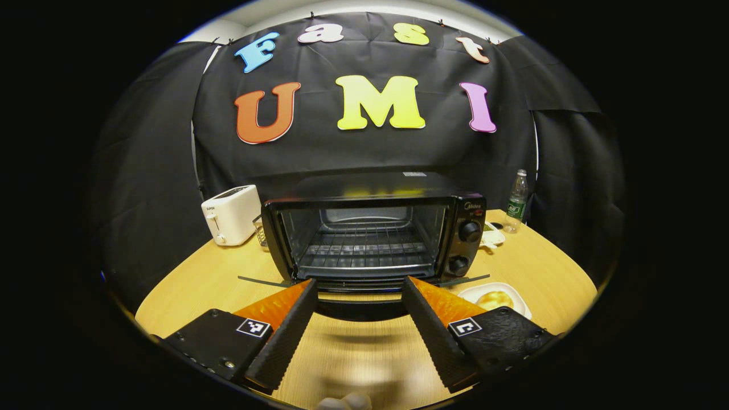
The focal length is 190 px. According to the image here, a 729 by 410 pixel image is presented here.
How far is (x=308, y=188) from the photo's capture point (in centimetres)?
29.0

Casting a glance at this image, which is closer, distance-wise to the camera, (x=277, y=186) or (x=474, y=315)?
(x=474, y=315)

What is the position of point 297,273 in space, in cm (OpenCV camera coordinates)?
(-11.3, 12.6, 28.2)

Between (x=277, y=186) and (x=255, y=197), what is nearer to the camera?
(x=255, y=197)

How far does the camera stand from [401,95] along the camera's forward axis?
52.7 centimetres

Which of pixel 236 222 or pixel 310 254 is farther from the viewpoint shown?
pixel 236 222

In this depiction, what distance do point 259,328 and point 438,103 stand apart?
0.781m

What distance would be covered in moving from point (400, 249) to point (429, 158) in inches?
16.89

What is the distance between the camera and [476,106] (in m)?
0.523

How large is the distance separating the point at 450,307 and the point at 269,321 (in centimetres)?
10.9

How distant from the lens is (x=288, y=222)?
0.260 meters

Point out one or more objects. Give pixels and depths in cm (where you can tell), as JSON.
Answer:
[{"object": "boxy white toaster", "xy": [230, 214], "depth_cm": 37.3}, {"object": "clear plastic bottle", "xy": [517, 201]}, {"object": "electric oven", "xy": [373, 231], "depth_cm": 40.2}, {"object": "white rounded-rectangle plate", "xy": [515, 293]}]

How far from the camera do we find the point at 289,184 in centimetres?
60.7

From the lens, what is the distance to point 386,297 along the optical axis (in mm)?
269

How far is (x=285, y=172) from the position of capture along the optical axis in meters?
0.593

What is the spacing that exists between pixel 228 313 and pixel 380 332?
0.705 feet

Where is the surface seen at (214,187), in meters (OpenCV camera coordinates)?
(-0.646, -0.108, 0.597)

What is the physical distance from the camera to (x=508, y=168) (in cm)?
60.6
